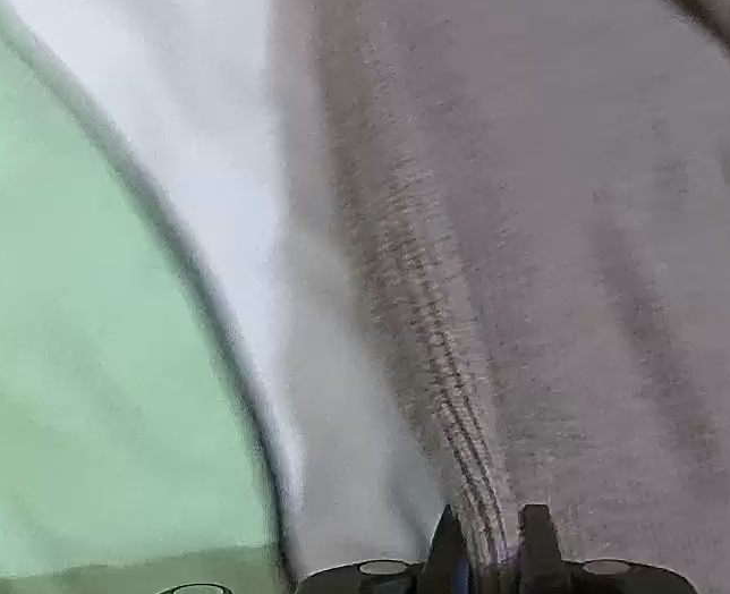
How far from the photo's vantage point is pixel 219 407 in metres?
0.141

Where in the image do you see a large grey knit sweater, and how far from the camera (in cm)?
(680, 217), 21.9 cm

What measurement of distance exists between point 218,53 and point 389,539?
0.117 m

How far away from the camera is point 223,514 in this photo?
0.432ft

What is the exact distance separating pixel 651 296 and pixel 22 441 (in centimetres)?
13.8

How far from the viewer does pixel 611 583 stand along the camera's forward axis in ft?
0.312

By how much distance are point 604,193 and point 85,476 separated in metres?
0.140

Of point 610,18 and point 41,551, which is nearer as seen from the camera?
point 41,551

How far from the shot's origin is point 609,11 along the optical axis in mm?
277

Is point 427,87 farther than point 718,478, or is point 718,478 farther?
point 427,87

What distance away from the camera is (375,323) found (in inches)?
6.21

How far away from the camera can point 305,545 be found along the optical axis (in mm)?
134

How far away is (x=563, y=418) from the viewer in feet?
0.506

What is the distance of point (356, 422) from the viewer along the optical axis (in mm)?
148

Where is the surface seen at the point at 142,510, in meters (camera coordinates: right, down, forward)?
(-0.036, 0.033, 0.127)

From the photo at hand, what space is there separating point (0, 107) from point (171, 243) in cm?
4.6

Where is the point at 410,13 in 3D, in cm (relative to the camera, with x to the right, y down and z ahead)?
(1.0, -7.5, 21.3)
